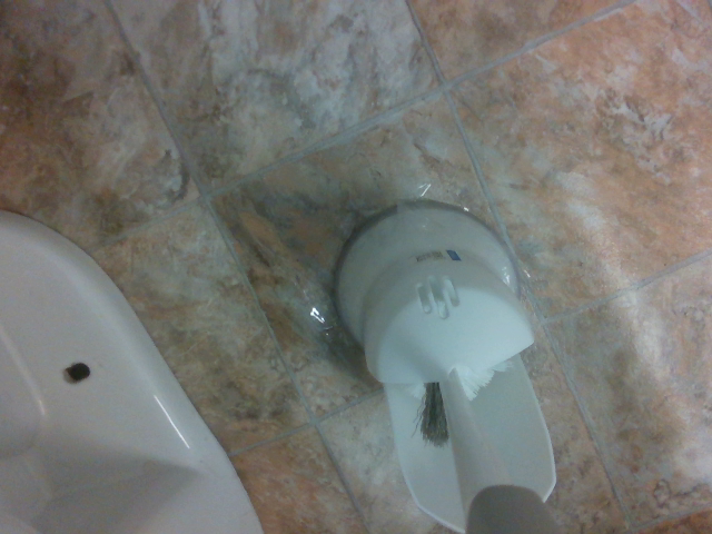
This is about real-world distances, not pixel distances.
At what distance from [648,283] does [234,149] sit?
256mm

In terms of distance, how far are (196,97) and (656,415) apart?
338 millimetres

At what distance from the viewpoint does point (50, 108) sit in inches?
15.28

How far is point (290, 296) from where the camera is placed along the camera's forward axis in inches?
16.22

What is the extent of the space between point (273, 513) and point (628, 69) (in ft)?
1.142

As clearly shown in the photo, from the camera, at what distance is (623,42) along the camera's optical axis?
37.4cm

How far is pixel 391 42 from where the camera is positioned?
0.376 m

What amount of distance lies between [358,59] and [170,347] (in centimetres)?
20.8

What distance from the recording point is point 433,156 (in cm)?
39.0

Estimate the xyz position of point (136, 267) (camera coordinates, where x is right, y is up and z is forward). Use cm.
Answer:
(-13.3, -0.6, 40.8)

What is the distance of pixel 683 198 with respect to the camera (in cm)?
39.2

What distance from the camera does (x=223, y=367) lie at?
1.390 feet

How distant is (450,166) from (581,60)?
91mm

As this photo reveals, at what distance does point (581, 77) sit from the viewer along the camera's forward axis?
37.8cm

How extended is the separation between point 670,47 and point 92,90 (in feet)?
1.057

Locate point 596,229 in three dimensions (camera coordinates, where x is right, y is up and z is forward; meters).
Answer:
(0.140, 0.017, 0.397)

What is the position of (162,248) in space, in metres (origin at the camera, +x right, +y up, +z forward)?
(-0.117, 0.006, 0.406)

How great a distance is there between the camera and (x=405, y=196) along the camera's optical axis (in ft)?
1.297
